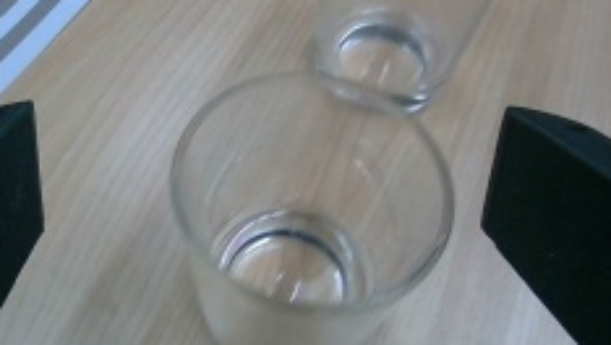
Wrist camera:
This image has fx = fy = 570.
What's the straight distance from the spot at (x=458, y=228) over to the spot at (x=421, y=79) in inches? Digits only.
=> 2.5
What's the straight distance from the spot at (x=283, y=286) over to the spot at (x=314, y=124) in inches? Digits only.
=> 2.7
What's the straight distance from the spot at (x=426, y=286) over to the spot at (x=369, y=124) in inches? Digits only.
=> 3.3
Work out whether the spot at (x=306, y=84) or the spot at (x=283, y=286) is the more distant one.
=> spot at (x=283, y=286)
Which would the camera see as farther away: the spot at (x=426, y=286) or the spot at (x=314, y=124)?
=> spot at (x=426, y=286)
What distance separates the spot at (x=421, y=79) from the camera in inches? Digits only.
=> 10.0
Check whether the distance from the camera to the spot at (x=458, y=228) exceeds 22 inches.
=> No.
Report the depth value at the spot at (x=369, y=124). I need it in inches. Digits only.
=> 6.9
